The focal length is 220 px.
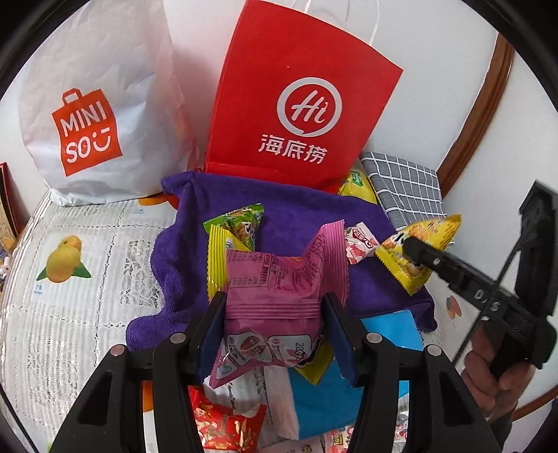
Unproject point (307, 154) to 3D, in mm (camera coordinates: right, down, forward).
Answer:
(45, -123, 282)

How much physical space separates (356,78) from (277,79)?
0.10m

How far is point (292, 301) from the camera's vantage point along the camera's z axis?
0.10 m

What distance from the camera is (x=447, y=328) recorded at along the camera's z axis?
0.875ft

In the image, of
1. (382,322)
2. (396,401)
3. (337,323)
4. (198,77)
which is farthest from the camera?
(198,77)

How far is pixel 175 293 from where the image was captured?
15.5cm

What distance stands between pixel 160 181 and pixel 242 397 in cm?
26.1

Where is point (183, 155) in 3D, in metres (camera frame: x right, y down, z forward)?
(-0.124, -0.117, 0.254)

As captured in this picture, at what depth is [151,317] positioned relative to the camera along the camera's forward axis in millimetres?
133

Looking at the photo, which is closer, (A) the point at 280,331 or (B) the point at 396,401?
(B) the point at 396,401

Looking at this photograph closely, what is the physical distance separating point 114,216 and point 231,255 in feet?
0.69

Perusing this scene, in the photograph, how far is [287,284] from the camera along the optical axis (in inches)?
4.20

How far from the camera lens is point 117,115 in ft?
0.47

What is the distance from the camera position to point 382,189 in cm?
36.1

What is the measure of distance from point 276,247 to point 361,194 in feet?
0.68

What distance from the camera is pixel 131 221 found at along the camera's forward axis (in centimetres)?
22.1

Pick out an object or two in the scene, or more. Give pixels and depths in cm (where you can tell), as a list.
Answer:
- fruit-print cover [62, 279]
- white plastic bag [93, 105]
- pink snack packet [275, 289]: 10.3 cm
- green triangular packet [240, 223]: 20.4 cm
- purple towel [296, 206]: 32.2 cm
- small red-and-white packet [359, 244]: 29.3 cm

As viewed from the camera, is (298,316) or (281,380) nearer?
(298,316)
